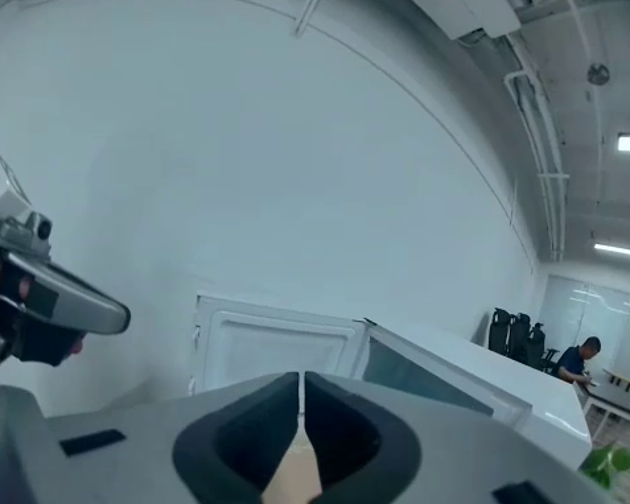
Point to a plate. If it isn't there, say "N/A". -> N/A
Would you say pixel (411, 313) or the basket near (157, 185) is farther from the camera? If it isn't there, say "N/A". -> N/A
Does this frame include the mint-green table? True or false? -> False.
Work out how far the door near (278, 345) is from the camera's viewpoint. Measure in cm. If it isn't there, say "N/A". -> 35.0
